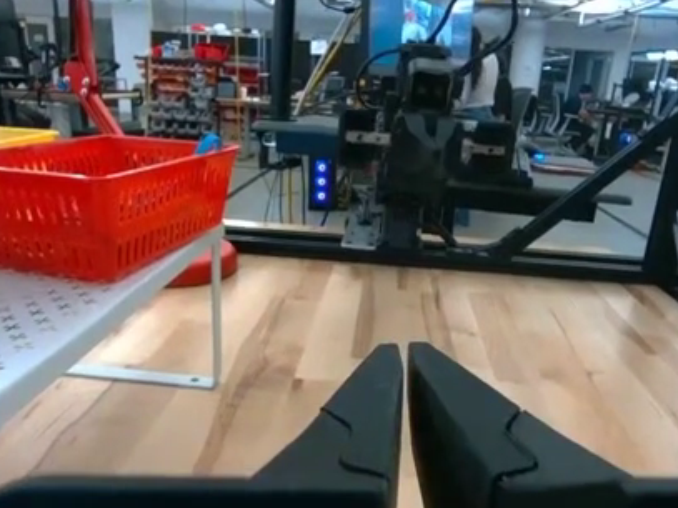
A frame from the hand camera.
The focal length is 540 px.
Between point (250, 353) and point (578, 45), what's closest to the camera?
point (250, 353)

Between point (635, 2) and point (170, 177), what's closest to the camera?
point (170, 177)

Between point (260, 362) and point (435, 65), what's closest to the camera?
point (260, 362)

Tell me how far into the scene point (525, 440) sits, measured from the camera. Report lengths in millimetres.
65

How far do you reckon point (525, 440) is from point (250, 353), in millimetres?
453

